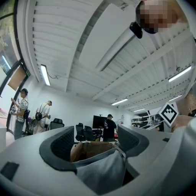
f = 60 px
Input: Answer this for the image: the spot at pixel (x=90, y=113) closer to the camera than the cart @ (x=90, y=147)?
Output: no
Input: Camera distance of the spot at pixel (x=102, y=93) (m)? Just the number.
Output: 3.016
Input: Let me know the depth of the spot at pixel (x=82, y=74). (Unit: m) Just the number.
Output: 2.106
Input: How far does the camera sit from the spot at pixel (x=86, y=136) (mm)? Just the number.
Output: 1792
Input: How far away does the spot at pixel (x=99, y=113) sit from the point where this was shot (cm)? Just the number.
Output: 395.4
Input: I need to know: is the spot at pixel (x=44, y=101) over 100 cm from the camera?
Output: yes
